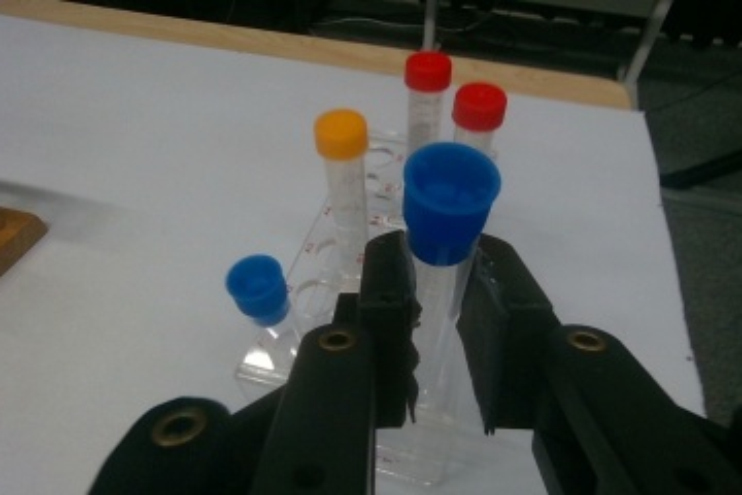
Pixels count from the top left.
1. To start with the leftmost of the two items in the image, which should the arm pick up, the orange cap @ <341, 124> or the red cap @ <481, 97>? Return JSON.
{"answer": "the orange cap"}
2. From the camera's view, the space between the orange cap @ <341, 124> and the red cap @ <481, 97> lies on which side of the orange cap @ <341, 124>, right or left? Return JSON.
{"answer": "right"}
